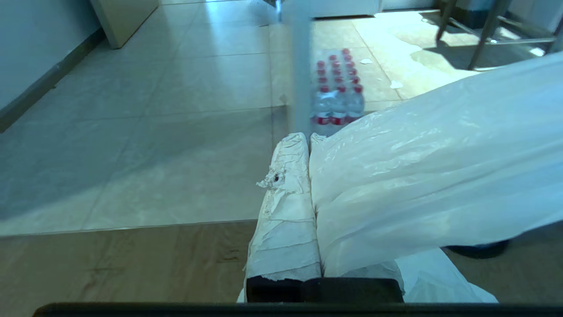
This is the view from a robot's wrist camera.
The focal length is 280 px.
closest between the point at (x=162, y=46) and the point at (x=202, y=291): the point at (x=202, y=291)
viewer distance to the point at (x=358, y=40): 6.2 ft
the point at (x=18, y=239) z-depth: 2.9 ft
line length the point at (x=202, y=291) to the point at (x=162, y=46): 5.8 ft
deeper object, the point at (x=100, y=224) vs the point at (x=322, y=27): the point at (x=322, y=27)
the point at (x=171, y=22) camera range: 7.6 ft
